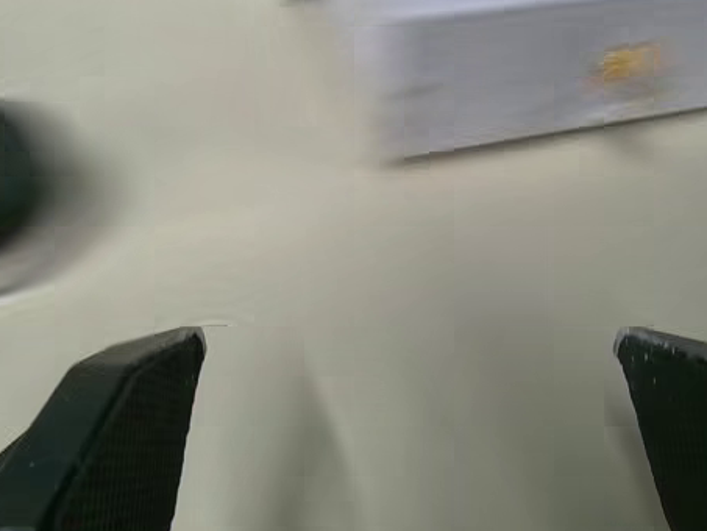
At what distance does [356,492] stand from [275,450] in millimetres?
19

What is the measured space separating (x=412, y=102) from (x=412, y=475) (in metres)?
0.106

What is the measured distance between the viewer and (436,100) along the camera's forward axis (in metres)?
0.183

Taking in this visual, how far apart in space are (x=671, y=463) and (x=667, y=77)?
0.156 metres

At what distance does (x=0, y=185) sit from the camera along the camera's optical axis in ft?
0.501

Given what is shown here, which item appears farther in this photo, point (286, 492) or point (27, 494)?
point (286, 492)

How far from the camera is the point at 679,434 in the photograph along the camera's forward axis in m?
0.081

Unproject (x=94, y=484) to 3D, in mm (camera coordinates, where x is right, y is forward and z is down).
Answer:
(-26, 61, 22)

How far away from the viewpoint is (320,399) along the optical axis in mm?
138

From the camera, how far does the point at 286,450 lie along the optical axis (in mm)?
130

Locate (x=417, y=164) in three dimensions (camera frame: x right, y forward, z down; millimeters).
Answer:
(19, 189, -30)

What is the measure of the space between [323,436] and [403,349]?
0.028 m

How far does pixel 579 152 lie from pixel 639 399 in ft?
0.390

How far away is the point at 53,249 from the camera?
0.544 feet

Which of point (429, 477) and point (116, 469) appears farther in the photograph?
point (429, 477)

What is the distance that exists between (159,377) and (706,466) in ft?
0.231

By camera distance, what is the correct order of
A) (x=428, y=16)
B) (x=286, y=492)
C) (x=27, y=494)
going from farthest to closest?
(x=428, y=16) > (x=286, y=492) > (x=27, y=494)

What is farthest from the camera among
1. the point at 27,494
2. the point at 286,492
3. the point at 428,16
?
the point at 428,16

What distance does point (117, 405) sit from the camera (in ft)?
0.222

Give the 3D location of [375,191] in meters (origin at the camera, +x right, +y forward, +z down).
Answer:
(0.006, 0.181, -0.021)

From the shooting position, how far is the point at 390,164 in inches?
7.44

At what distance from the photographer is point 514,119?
0.634 ft

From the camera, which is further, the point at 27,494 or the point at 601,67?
the point at 601,67
